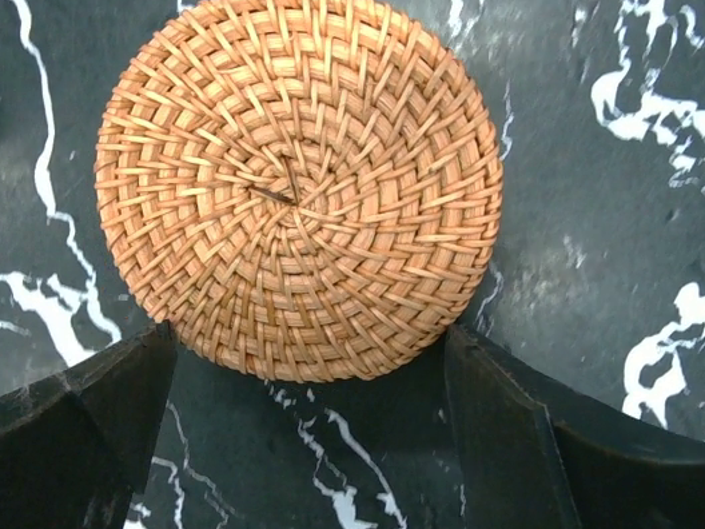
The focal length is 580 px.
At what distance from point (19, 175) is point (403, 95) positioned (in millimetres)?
100

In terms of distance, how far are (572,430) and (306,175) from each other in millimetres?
85

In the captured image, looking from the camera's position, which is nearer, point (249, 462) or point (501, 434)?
point (501, 434)

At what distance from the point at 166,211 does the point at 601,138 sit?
0.107 m

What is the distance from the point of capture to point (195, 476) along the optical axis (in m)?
0.167

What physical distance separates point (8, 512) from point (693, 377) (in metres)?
0.157

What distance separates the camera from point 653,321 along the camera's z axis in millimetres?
151

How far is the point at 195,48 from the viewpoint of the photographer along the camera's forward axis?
13.5 centimetres

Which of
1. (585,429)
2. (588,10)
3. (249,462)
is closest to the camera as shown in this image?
(585,429)

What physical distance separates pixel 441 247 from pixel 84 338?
0.100 meters

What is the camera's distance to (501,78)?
0.137m

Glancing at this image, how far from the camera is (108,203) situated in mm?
141

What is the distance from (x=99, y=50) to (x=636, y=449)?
13.9 cm

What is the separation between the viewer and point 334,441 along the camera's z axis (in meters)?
0.163

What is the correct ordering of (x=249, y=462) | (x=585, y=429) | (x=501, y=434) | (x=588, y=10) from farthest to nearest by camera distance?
(x=249, y=462) > (x=588, y=10) > (x=501, y=434) > (x=585, y=429)

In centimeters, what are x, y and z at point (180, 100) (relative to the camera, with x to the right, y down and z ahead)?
(-4.1, -3.9, 13.6)

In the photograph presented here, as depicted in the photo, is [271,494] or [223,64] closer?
[223,64]

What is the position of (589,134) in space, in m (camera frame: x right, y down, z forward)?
(0.056, -0.031, 0.140)

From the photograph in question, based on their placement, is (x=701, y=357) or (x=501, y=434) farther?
(x=701, y=357)

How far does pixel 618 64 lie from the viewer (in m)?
0.136

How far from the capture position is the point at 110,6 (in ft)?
0.445

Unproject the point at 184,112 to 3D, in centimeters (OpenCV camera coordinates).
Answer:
(-4.0, -3.6, 13.7)

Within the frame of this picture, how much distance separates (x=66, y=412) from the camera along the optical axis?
0.088 m
